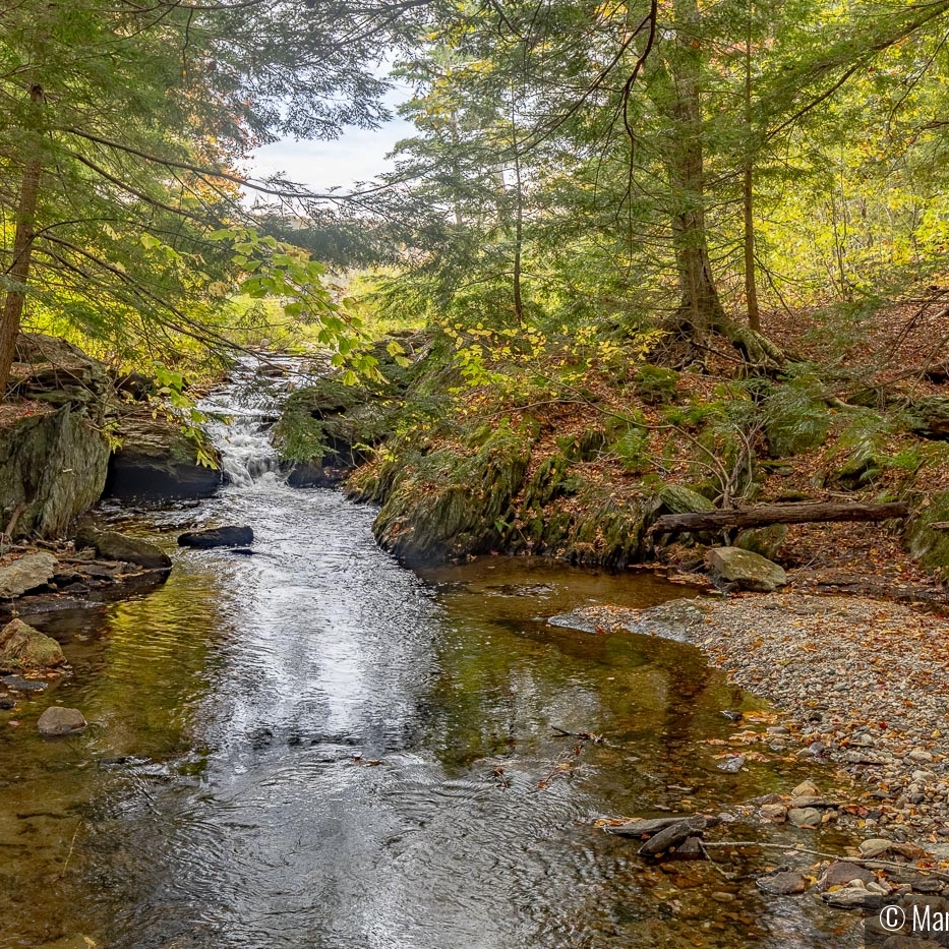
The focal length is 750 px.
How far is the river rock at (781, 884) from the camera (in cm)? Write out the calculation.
Opposite edges: (756, 885), (805, 881)
Real size ≈ 26.7 cm
Size in pixels = √((805 − 756)² + (885 − 881)²) = 49 px
Depth = focal length × real size / size in pixels = 750 × 26.7 / 49 = 408.7 cm
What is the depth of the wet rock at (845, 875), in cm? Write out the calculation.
Opposite edges: (817, 883), (872, 874)
Real size ≈ 30.0 cm
Size in pixels = √((872 − 817)² + (883 − 874)²) = 56 px
Depth = focal length × real size / size in pixels = 750 × 30.0 / 56 = 401.8 cm
